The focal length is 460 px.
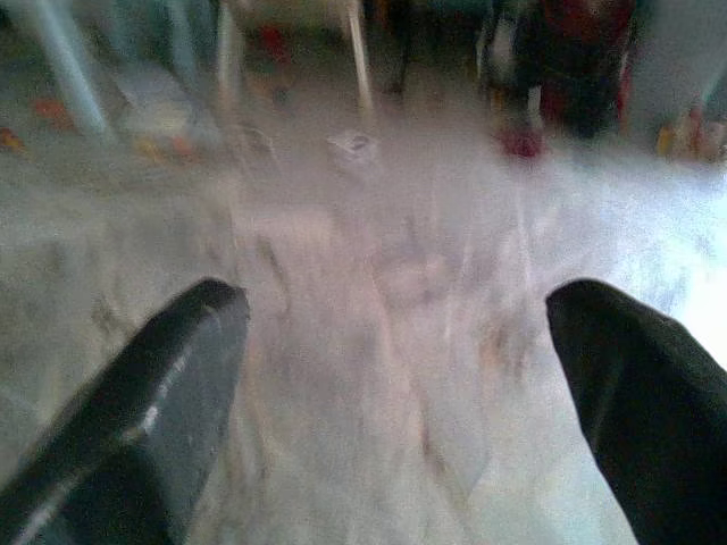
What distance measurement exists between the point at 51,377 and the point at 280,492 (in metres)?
0.49

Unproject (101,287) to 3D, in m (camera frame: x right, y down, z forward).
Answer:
(-0.588, 0.040, 1.036)

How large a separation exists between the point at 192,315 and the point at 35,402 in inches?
38.84

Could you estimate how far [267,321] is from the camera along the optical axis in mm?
1009

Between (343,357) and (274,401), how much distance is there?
0.541ft

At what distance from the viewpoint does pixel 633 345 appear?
0.07 metres

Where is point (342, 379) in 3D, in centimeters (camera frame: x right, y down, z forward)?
(-4.4, 21.9, 92.6)

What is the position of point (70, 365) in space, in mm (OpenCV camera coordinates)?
(-569, 184, 897)

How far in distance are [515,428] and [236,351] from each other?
89.8 centimetres

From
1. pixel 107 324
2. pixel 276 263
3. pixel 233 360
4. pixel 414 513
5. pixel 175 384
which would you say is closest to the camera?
pixel 175 384

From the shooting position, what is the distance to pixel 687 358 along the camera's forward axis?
6.7 centimetres

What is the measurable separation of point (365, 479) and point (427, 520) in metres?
0.12

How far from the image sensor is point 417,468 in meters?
0.82

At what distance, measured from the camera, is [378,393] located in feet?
2.99

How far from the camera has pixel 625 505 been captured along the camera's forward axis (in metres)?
0.08

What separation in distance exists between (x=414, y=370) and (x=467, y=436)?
0.16m

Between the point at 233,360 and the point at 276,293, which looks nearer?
the point at 233,360

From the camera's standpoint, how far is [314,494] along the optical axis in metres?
0.79

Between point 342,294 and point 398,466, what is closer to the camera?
point 398,466

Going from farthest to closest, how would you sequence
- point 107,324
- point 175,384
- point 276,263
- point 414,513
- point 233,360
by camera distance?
1. point 276,263
2. point 107,324
3. point 414,513
4. point 233,360
5. point 175,384

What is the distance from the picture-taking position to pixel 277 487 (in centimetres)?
78.9

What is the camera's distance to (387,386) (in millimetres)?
923
